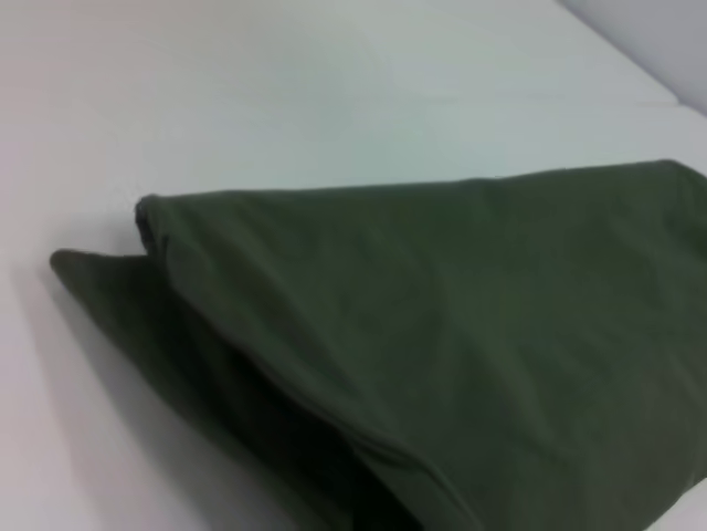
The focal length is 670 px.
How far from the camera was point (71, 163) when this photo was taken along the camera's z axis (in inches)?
13.14

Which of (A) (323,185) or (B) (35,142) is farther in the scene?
(A) (323,185)

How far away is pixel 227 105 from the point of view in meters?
0.429

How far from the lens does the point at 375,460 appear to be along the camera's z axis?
0.243m

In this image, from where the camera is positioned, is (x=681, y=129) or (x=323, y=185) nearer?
(x=323, y=185)

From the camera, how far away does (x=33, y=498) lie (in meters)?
0.215

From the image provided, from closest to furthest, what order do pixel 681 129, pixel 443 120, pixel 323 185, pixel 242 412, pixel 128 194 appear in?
pixel 242 412, pixel 128 194, pixel 323 185, pixel 443 120, pixel 681 129

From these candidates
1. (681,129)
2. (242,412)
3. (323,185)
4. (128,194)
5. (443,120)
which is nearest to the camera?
(242,412)

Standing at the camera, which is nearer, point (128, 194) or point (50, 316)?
point (50, 316)

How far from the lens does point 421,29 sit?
677 mm

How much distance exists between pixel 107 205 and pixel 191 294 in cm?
8.5

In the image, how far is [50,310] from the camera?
268 millimetres

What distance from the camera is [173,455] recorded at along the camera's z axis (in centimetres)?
24.4

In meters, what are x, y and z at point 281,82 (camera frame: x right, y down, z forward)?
(-0.046, -0.133, 0.480)

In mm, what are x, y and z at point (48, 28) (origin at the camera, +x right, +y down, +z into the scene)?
(-181, -147, 413)

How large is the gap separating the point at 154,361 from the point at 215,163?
149mm

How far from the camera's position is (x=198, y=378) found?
0.877 ft

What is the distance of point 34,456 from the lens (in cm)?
22.5

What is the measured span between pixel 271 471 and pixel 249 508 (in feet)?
0.052

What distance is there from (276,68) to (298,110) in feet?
0.172

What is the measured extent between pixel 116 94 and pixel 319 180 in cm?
12.6

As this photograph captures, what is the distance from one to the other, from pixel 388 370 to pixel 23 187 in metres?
0.185

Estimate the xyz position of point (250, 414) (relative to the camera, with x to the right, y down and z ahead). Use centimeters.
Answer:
(-3.7, 5.6, 26.0)
